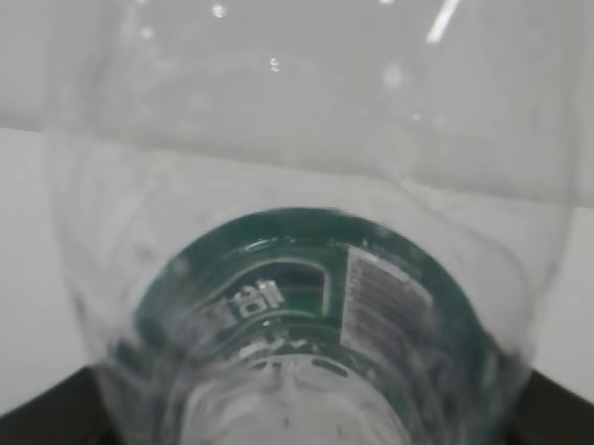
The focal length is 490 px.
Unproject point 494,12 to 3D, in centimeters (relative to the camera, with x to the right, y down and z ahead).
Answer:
(14.1, -15.0, 34.3)

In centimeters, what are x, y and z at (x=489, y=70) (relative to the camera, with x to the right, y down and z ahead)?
(14.7, -11.6, 36.8)

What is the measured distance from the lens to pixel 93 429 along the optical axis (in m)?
0.065

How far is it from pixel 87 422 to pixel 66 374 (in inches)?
7.05

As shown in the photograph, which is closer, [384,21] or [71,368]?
[71,368]

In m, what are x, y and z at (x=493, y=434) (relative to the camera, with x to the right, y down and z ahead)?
(0.027, 0.029, 0.068)

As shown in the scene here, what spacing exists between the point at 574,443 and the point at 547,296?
0.915 ft

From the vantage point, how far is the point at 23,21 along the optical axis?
35.7 cm

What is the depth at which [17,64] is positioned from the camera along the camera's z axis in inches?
14.84

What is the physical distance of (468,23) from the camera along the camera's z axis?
0.351 m

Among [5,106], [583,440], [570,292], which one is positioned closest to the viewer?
[583,440]

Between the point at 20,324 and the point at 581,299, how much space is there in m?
0.320

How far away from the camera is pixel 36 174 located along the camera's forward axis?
1.132ft

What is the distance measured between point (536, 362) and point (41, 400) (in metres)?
0.256

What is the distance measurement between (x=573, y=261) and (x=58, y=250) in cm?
33.5

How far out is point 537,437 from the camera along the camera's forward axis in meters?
0.062

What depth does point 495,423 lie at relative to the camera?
0.219ft

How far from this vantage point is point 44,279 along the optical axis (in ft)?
0.880

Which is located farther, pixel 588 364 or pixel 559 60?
pixel 559 60

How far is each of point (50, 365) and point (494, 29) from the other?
1.145 feet

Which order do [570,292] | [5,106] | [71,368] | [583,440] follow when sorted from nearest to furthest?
[583,440]
[71,368]
[570,292]
[5,106]

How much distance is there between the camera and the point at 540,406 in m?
0.070
